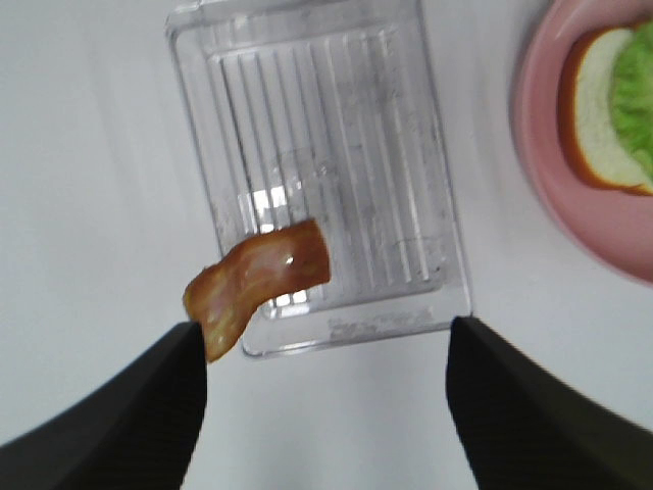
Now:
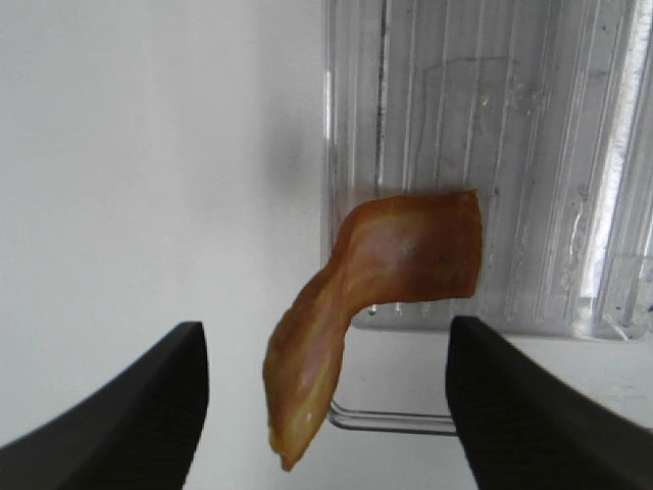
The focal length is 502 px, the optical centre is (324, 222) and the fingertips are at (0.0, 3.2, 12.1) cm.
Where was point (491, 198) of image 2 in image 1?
[324, 222]
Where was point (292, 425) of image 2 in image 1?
[208, 338]
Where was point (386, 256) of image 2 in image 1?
[273, 268]
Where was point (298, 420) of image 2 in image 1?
[213, 337]
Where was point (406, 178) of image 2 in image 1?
[274, 222]
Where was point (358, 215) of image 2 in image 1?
[245, 244]
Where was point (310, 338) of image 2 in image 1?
[211, 295]
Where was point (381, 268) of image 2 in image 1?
[271, 276]
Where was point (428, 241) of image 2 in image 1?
[295, 254]
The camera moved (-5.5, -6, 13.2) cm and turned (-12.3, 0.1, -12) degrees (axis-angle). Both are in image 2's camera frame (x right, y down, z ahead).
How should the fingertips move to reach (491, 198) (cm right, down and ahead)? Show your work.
Same point in image 1: (324, 222)
Lens distortion: small
With the camera's turn undone = (324, 222) rotated by (12.3, -0.1, 12) degrees = (335, 113)
Parallax in x = 335 - 491 = -156 px
Pixels from centre = 335 - 324 = 11 px
Depth = (focal length · move right - pixels from centre · move ahead) / parallax = (502 · (-5.5) - 11 · 13.2) / (-156) = (-2761 - 145.2) / (-156) = -2906.2 / (-156) = 18.6 cm
Right of the camera = (x - centre x) · depth / focal length = (491 - 324) · 18.6 / 502 = 6.2 cm
Down from the camera = (y - centre y) · depth / focal length = (198 - 222) · 18.6 / 502 = -0.9 cm
From the fingertips = (right, down, depth) - fingertips = (6.2, -0.9, 18.6) - (0.0, 3.2, 12.1) = (6.2, -4.1, 6.5) cm
Is that point where the fingertips would close? no
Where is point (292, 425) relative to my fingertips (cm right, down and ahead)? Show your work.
Same point in image 1: (208, 338)
Lens distortion: small
With the camera's turn undone = (208, 338) rotated by (12.3, -0.1, 12) degrees = (199, 203)
Parallax in y = 203 - 425 = -222 px
Pixels from centre = 203 - 222 = -19 px
Depth = (focal length · move down - pixels from centre · move ahead) / parallax = (502 · (-6) - (-19) · 13.2) / (-222) = (-3012 - (-250.8)) / (-222) = -2761.2 / (-222) = 12.4 cm
Right of the camera = (x - centre x) · depth / focal length = (292 - 324) · 12.4 / 502 = -0.8 cm
Down from the camera = (y - centre y) · depth / focal length = (425 - 222) · 12.4 / 502 = 5.0 cm
From the fingertips = (right, down, depth) - fingertips = (-0.8, 5.0, 12.4) - (0.0, 3.2, 12.1) = (-0.8, 1.8, 0.3) cm
Is that point where the fingertips would close? no
